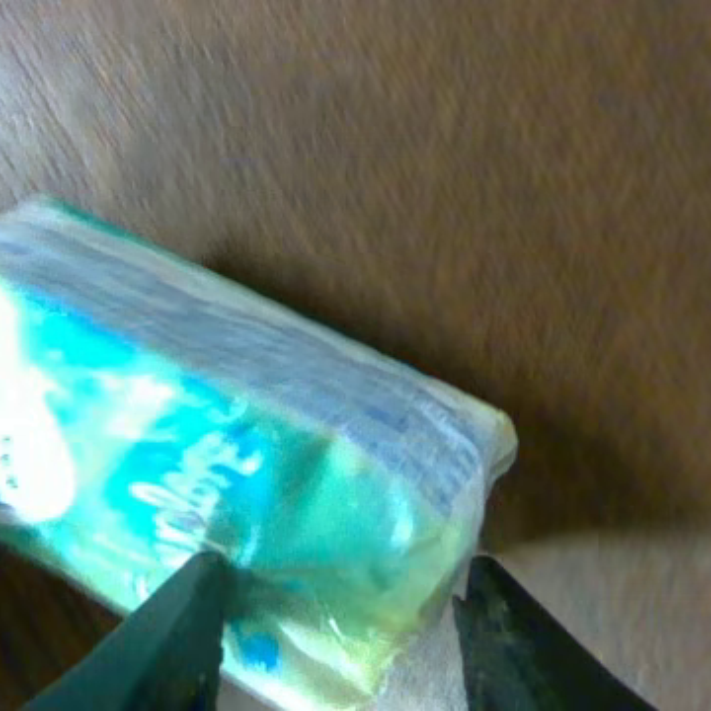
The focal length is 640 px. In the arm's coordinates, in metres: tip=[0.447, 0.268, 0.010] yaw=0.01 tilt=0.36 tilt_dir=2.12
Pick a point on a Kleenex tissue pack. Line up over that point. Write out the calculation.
Kleenex tissue pack: pixel (168, 423)
Going straight down, the gripper lands at: (338, 588)
Gap right in the picture ≈ -0.021 m
Gap up in the picture ≈ 0.026 m
Picture right, in the arm's axes = (cos(yaw), sin(yaw)) = (cos(0.01), sin(0.01)) = (1.000, 0.010)
Picture up, in the arm's axes = (-sin(yaw), cos(yaw)) = (-0.010, 1.000)
Move = gap right · picture right + gap up · picture up = -0.021 · (1.000, 0.010) + 0.026 · (-0.010, 1.000) = (-0.021, 0.026) m
Target = tip + move = (0.447, 0.268) + (-0.021, 0.026) = (0.426, 0.294) m
Length of the move = √((-0.021)² + 0.026²) = 0.033 m
Already lined up (within 0.02 m)? 0.033 ≥ 0.02, so no
